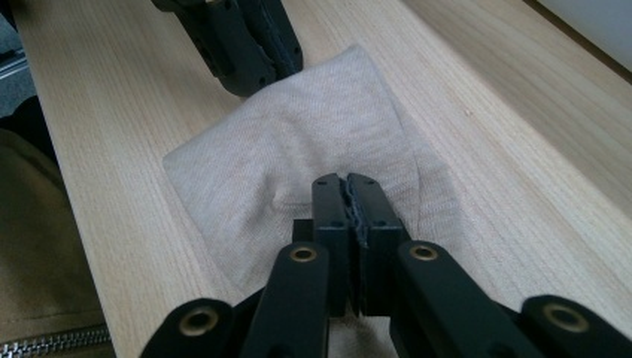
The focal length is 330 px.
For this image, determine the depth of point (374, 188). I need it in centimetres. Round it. That's 8 centimetres.
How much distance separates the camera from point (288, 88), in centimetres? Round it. 11 centimetres from the camera.
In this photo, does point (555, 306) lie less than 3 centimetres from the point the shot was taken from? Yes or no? no
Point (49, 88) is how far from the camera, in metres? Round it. Point (49, 88) sits about 0.16 metres away.
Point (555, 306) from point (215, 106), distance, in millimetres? Somewhere around 136 millimetres.
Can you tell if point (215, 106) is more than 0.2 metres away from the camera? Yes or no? no
